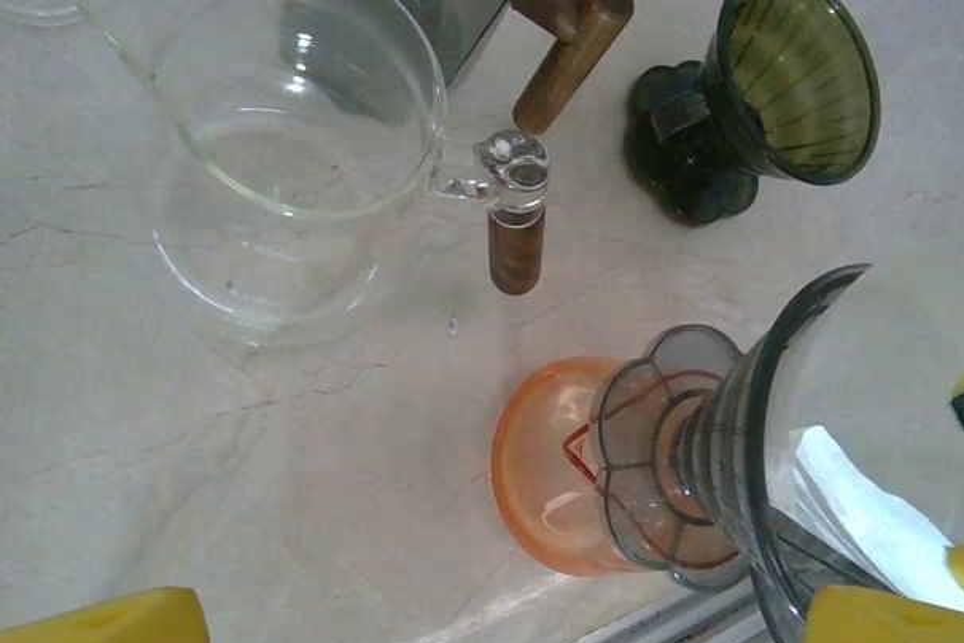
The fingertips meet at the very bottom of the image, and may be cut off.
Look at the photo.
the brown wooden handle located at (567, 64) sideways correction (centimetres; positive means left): -2.7
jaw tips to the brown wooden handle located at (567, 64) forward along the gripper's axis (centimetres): 21.8
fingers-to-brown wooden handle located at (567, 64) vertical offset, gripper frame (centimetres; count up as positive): 7.8
